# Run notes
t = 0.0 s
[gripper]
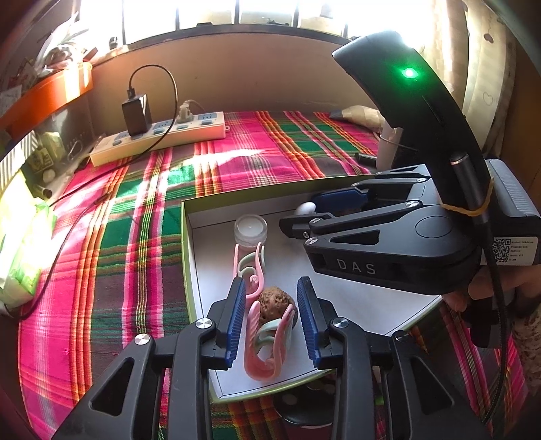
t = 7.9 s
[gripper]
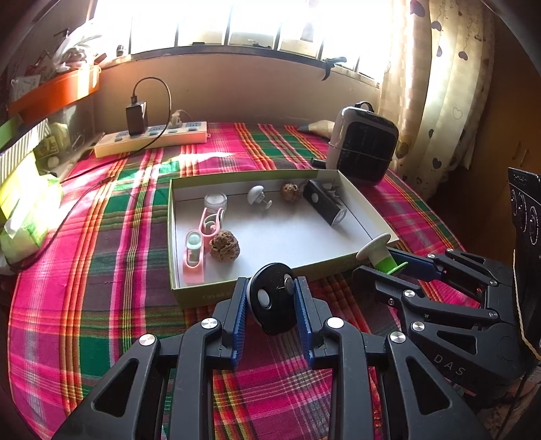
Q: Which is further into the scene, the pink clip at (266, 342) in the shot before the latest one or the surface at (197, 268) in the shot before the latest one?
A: the surface at (197, 268) in the shot before the latest one
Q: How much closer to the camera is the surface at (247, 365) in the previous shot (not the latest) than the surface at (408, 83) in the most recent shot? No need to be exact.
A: 25cm
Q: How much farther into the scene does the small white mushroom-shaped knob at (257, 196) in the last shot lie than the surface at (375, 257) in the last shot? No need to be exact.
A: 10cm
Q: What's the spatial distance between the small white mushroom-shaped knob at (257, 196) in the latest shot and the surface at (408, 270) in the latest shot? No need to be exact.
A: 18cm
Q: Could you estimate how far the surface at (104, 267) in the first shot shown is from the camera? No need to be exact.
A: 15cm
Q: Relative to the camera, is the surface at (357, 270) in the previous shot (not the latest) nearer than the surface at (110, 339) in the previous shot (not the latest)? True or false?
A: true
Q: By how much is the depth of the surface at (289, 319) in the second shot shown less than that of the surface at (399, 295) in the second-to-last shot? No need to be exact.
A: 4cm
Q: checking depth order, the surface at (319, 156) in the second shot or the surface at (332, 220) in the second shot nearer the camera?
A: the surface at (332, 220) in the second shot
